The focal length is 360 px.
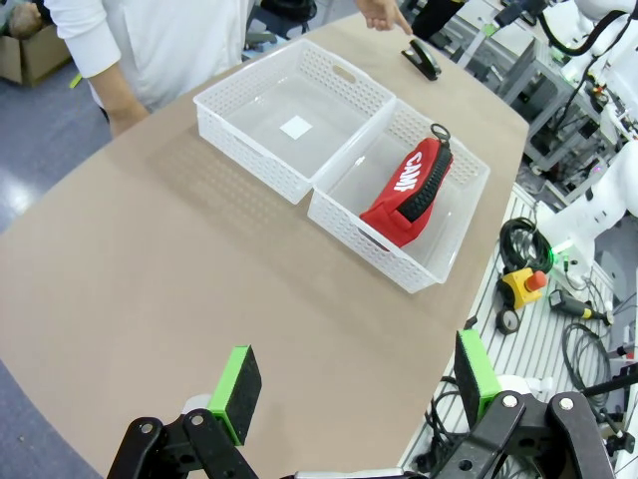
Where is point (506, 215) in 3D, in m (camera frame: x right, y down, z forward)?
(0.490, -0.080, 0.869)

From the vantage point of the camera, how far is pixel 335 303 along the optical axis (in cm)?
47.2

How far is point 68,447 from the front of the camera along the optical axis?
2.945ft

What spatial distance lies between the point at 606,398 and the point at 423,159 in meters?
0.85

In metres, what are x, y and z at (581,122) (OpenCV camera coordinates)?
(1.797, -0.848, 1.938)

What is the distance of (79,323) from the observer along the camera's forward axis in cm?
35.5

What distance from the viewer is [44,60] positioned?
4.690 feet

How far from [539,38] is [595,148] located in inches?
43.07

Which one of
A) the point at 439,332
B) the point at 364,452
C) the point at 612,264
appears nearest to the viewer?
the point at 364,452

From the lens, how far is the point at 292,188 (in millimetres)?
491

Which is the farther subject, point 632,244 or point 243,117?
point 632,244

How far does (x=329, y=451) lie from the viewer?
38.0 cm

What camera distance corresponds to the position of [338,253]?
1.668ft

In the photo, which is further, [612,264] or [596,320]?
[612,264]

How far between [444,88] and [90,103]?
175.3 centimetres

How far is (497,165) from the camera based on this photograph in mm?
743

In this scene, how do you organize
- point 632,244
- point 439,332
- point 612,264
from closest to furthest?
point 439,332, point 612,264, point 632,244

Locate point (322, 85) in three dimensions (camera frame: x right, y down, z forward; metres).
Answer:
(0.003, -0.313, 0.663)

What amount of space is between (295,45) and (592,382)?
1.06m

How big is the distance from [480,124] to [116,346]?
2.874ft

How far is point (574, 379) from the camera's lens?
0.69m

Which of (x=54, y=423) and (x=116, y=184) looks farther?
(x=116, y=184)

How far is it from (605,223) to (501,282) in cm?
32.2
